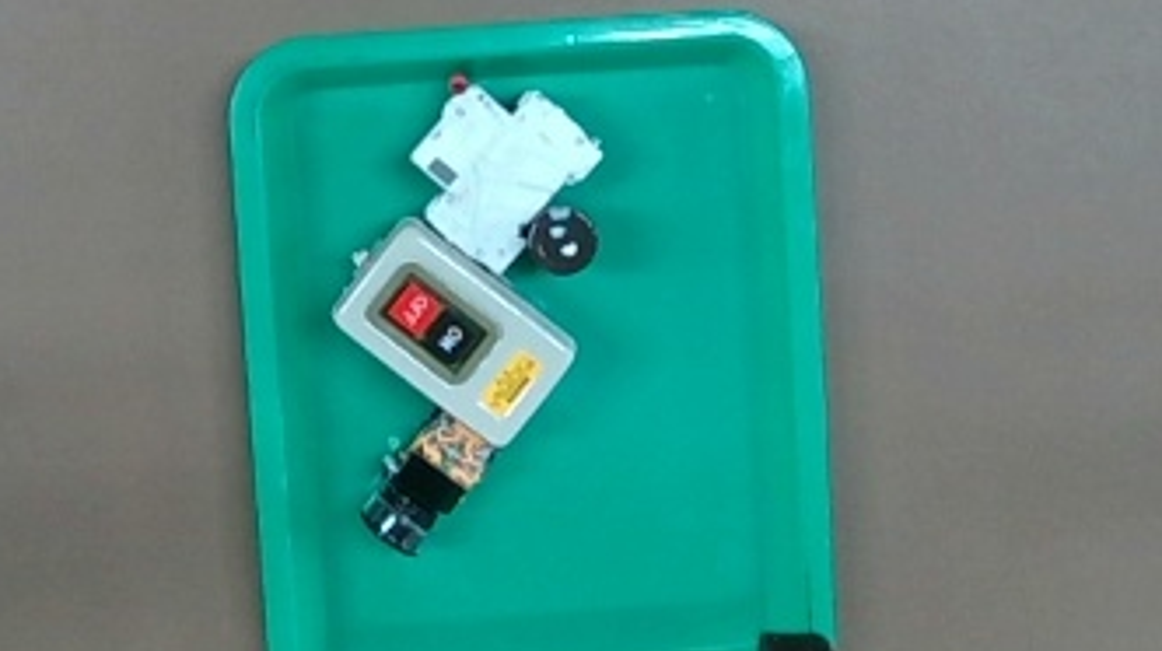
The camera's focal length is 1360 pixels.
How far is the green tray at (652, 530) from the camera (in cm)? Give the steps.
Real span ~ 26.2 cm
Edges: (251, 398), (820, 361)
Apparent span = sqrt((820 - 251)**2 + (398 - 361)**2) = 570 px
Depth = focal length * real span / apparent span = 1360 * 26.2 / 570 = 62.5 cm
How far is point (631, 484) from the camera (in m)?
0.650
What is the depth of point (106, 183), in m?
0.642
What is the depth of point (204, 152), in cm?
64.2
